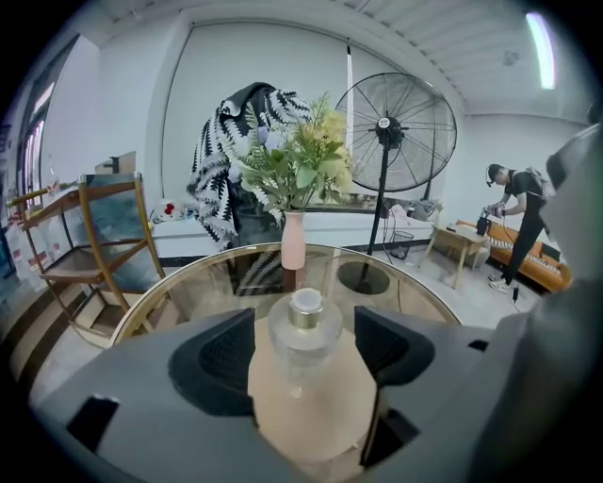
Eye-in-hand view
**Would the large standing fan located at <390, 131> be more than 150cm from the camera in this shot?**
nope

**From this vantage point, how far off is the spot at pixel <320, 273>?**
33.3cm

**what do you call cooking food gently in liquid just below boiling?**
simmering

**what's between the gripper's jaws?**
a clear bottle

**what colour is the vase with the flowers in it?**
pink

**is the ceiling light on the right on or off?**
on

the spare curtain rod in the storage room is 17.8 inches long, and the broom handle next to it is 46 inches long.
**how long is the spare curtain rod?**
the spare curtain rod is 17.8 inches long.

